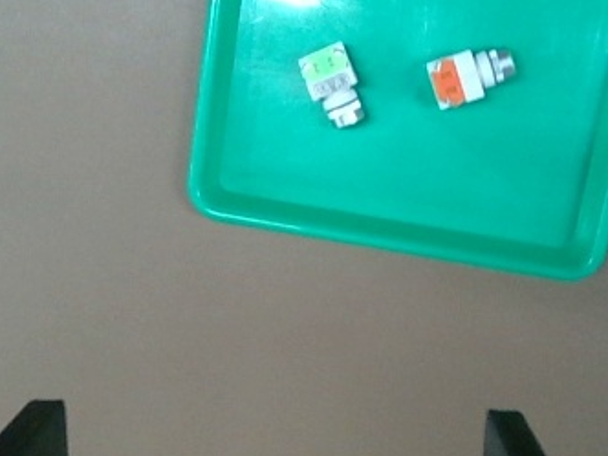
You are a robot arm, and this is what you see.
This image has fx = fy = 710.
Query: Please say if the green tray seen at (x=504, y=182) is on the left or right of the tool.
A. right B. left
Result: A.
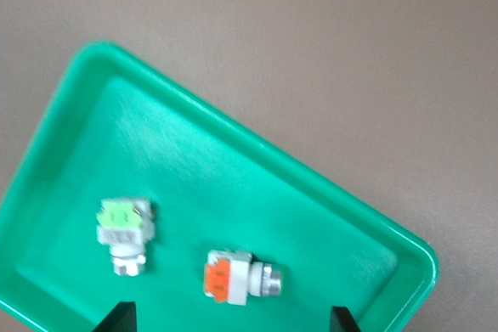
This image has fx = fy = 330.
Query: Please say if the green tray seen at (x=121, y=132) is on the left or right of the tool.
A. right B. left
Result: B.
